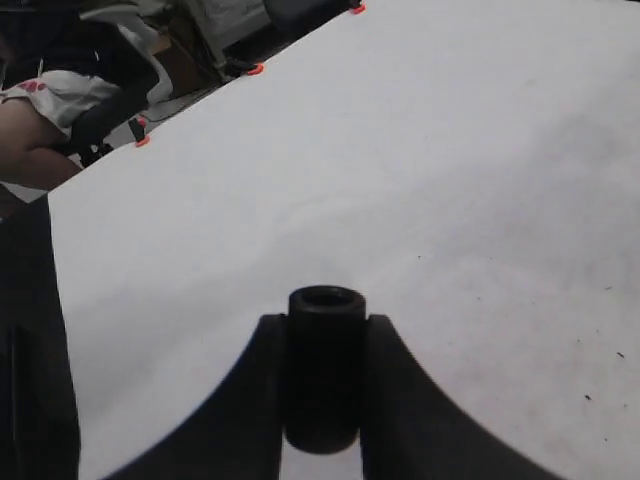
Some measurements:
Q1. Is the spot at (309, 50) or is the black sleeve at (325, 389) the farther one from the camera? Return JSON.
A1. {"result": "spot at (309, 50)"}

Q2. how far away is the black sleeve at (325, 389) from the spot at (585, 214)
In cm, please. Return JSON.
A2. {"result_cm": 28.1}

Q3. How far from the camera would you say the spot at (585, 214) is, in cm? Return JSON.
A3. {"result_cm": 32.7}

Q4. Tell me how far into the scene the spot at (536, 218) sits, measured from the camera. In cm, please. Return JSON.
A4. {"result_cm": 33.8}

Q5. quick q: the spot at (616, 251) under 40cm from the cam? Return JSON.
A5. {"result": true}

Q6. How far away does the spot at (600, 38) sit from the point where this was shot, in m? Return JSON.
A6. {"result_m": 0.444}

